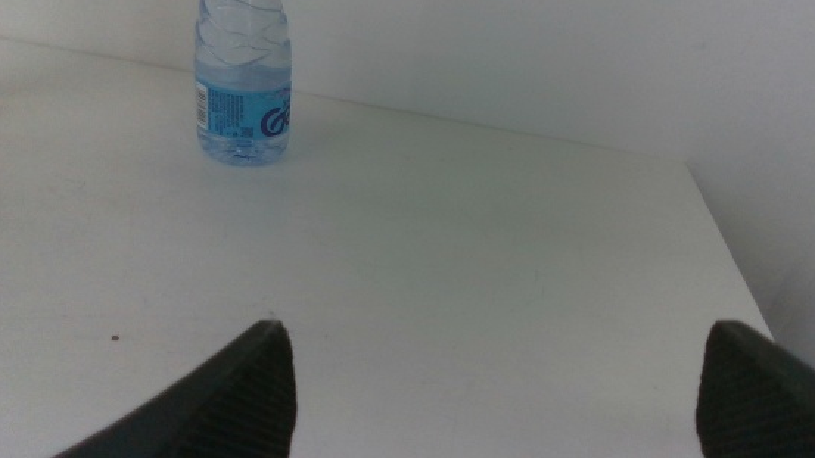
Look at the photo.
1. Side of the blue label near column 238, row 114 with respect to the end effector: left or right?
left
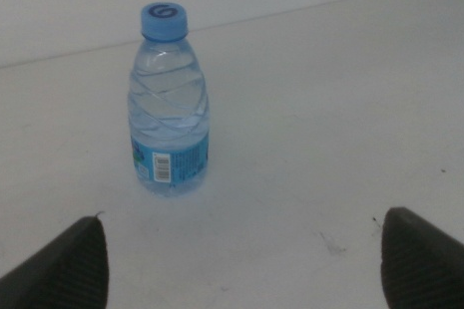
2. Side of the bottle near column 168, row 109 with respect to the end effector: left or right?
left
